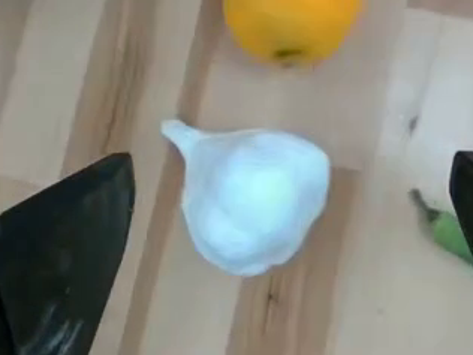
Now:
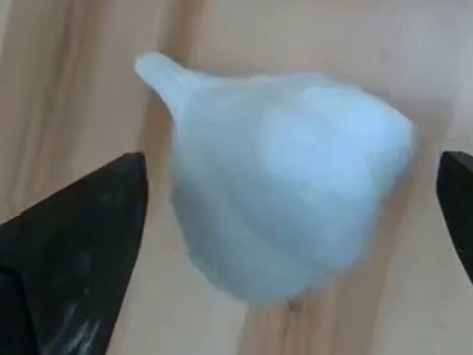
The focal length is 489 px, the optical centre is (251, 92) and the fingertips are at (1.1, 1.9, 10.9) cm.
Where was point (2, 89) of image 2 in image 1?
[73, 145]
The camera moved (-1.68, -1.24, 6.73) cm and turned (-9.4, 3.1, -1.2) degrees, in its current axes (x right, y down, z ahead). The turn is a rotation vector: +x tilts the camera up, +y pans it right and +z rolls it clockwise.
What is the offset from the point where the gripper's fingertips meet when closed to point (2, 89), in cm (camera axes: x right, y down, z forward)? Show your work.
Match in image 1: (73, 145)
Lens distortion: small
Without the rotation = (73, 145) rotated by (9.4, -3.1, 1.2) degrees = (43, 61)
Parallax in x = 43 - 2 = 41 px
Pixels from centre = 43 - 251 = -208 px
Depth = (focal length * move right - pixels from centre * move ahead) / parallax = (489 * (-1.68) - (-208) * 6.73) / 41 = (-821.52 - (-1399.84)) / 41 = 578.32 / 41 = 14.1 cm
Right of the camera = (x - centre x) * depth / focal length = (2 - 251) * 14.1 / 489 = -7.2 cm
Down from the camera = (y - centre y) * depth / focal length = (89 - 92) * 14.1 / 489 = -0.1 cm
Offset = (right, down, depth) - fingertips = (-7.2, -0.1, 14.1) - (1.1, 1.9, 10.9) = (-8.3, -2.0, 3.2) cm
Between the fingers? no
